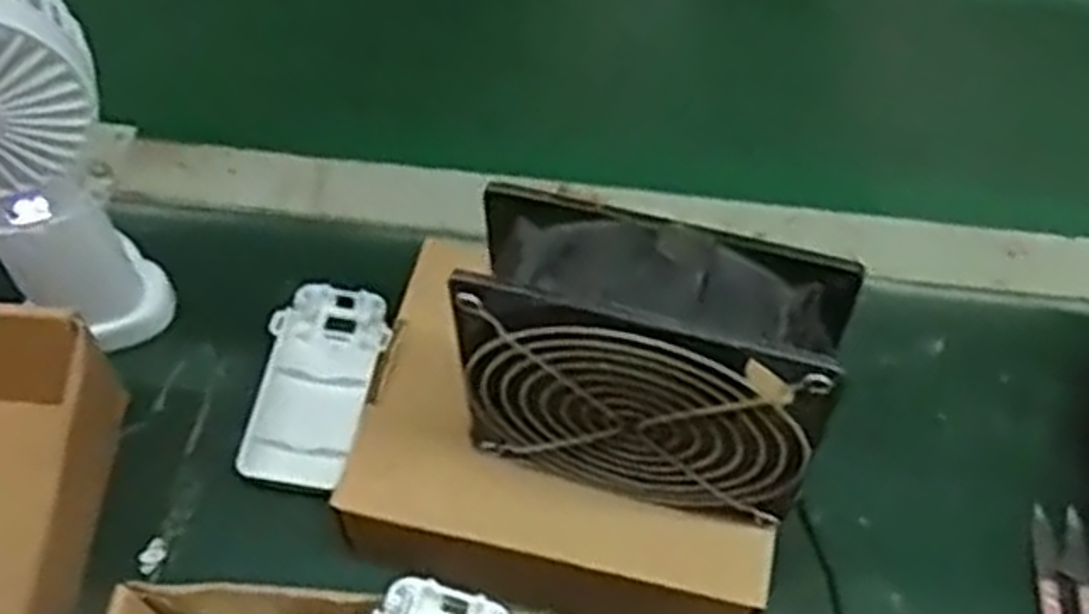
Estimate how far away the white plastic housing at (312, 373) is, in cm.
49.5
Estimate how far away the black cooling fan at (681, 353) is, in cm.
37.8
